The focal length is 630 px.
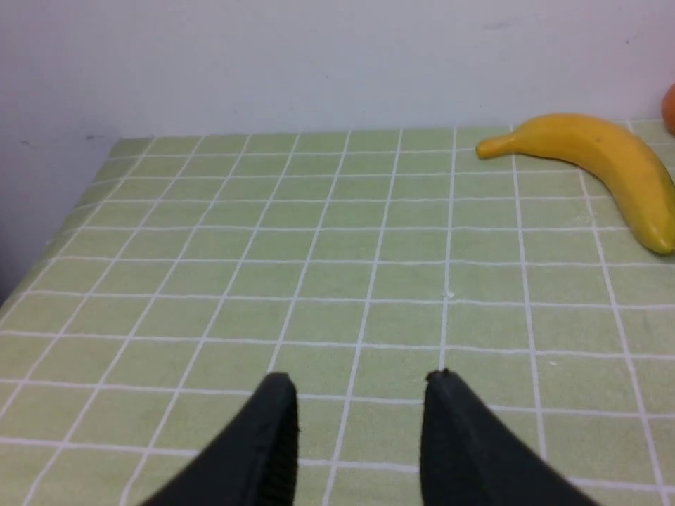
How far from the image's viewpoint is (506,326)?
351 mm

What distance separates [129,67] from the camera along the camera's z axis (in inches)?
22.89

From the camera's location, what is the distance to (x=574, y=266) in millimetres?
386

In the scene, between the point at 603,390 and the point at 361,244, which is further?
the point at 361,244

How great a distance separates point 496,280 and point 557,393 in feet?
0.30

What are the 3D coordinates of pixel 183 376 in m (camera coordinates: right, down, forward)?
(-0.084, 0.067, 0.347)

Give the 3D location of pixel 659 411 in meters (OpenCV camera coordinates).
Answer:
(0.150, 0.074, 0.293)

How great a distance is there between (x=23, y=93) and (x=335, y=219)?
1.168 ft

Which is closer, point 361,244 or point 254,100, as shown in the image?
point 361,244

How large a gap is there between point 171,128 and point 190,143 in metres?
0.03

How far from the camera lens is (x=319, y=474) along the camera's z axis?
0.28m

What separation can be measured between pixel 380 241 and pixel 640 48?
276 mm

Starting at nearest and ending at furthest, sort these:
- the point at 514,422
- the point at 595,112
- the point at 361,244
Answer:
the point at 514,422, the point at 361,244, the point at 595,112

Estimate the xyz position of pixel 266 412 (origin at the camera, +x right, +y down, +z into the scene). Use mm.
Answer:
(-11, 24, 97)

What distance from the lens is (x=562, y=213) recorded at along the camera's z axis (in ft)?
1.43

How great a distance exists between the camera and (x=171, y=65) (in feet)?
1.89

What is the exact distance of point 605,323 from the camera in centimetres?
34.4

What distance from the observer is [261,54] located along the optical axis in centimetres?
55.6

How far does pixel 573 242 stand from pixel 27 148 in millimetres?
535

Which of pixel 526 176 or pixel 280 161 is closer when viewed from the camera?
pixel 526 176

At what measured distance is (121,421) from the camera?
0.32m

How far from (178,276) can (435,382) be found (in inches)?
13.36

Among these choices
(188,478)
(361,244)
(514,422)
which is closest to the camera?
(188,478)
